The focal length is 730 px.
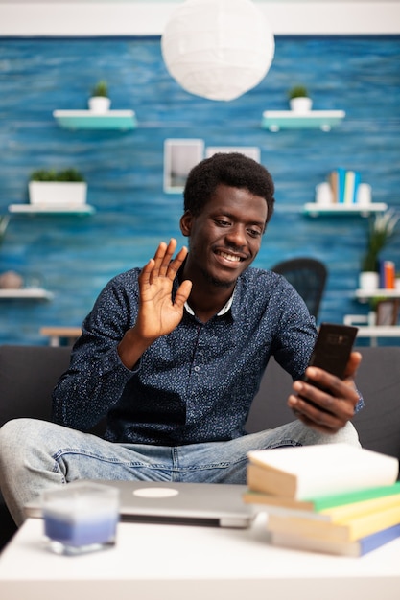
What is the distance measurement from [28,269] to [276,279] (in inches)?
141

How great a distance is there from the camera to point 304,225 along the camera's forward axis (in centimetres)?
514

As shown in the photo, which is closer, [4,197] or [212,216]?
[212,216]

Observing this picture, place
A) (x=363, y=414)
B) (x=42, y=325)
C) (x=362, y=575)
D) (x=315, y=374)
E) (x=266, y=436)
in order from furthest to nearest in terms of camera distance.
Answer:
1. (x=42, y=325)
2. (x=363, y=414)
3. (x=266, y=436)
4. (x=315, y=374)
5. (x=362, y=575)

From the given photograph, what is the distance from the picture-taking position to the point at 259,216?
1.78 metres

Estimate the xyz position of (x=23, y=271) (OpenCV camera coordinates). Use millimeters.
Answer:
(-1249, -200, 5172)

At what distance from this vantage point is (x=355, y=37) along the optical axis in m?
5.15

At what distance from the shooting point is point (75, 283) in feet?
16.9

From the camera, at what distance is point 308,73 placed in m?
5.17

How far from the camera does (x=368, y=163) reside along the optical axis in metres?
5.13

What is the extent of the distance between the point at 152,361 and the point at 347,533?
94 cm

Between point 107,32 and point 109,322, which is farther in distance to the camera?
point 107,32

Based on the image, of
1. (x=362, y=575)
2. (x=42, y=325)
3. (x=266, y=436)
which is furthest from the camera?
(x=42, y=325)

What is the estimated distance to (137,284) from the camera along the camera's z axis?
5.82 ft

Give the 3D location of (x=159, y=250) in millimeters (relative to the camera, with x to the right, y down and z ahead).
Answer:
(-82, -101, 1492)

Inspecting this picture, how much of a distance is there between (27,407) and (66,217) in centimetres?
335

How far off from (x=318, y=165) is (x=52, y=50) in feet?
6.77

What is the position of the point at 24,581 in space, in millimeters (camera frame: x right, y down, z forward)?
(-184, 295, 767)

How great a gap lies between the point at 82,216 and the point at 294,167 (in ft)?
5.04

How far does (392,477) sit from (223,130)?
4.42 meters

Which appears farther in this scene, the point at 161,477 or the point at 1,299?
the point at 1,299

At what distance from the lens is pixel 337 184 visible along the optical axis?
4930 mm

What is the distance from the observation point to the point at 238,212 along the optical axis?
177 centimetres
